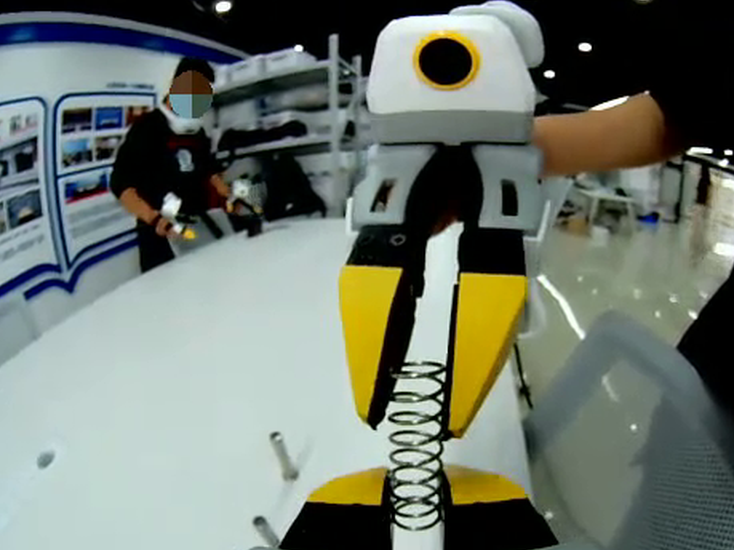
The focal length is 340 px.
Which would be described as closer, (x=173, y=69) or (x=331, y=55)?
(x=331, y=55)

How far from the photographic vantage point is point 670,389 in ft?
0.563

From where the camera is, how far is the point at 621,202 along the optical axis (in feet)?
13.066

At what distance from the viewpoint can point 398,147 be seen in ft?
0.518

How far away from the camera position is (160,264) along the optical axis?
1.339 meters

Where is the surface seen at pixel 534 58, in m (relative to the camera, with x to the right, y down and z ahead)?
(0.078, -0.111, 0.129)

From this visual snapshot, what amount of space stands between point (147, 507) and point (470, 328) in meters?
0.368

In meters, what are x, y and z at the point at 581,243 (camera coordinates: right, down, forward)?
(2.679, -0.461, 3.668)

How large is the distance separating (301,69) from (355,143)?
93.6 cm

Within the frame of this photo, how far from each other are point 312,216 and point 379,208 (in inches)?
86.37

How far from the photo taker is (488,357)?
3.35 inches

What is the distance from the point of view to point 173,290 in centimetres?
87.2

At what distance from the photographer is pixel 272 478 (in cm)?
28.6

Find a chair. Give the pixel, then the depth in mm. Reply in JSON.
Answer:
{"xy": [670, 480], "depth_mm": 136}

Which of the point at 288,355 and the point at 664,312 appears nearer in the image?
the point at 288,355

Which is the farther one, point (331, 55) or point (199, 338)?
point (331, 55)

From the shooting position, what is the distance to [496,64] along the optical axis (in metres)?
0.116

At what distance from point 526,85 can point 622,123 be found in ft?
0.700
